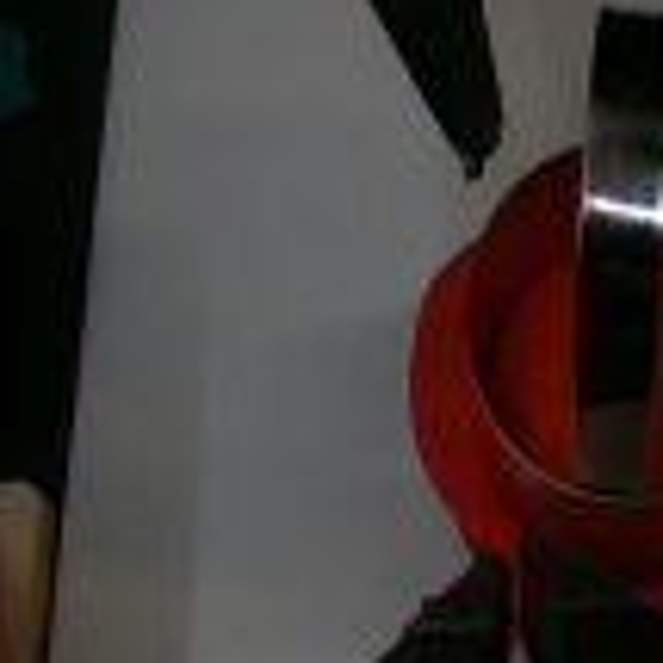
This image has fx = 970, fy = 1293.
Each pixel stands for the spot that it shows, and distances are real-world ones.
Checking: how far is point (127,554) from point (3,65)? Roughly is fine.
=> roughly 110 mm
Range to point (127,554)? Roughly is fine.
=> roughly 198 mm
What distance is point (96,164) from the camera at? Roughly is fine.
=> roughly 240 mm
